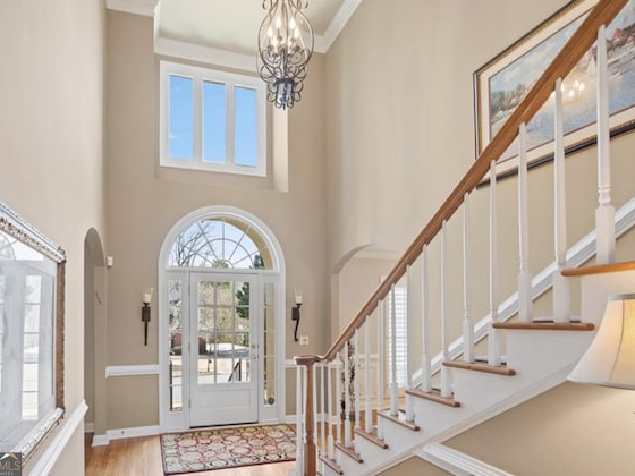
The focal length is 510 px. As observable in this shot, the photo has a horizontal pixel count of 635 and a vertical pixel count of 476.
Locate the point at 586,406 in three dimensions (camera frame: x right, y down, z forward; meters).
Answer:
(1.11, 0.70, 2.12)

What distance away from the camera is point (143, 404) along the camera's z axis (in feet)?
19.7

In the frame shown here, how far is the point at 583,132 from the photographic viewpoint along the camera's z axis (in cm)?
300

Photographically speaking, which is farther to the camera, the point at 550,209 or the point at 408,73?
the point at 408,73

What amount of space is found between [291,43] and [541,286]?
2.79 m

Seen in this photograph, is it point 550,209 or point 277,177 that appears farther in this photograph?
point 277,177

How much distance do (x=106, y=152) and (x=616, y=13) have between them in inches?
215

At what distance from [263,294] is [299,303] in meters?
0.49

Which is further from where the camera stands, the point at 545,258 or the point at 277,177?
the point at 277,177

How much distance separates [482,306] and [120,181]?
14.4 ft

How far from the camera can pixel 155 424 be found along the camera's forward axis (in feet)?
19.8

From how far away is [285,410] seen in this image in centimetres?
658

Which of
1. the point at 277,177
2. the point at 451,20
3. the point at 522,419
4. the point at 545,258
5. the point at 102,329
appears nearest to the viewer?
the point at 522,419

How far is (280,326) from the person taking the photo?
666 centimetres

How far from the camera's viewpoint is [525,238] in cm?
196

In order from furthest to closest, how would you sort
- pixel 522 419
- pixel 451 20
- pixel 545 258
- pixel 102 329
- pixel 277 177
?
pixel 277 177 > pixel 102 329 > pixel 451 20 > pixel 545 258 > pixel 522 419

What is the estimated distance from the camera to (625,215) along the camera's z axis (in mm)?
2324

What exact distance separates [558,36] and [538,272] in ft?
4.85

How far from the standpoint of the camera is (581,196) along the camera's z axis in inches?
117

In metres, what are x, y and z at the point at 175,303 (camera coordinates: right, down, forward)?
(-1.76, 0.81, 6.33)

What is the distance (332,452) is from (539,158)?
2.53m

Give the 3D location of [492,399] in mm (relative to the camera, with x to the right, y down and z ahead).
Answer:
(732, 675, 2146)

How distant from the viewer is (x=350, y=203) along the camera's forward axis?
242 inches
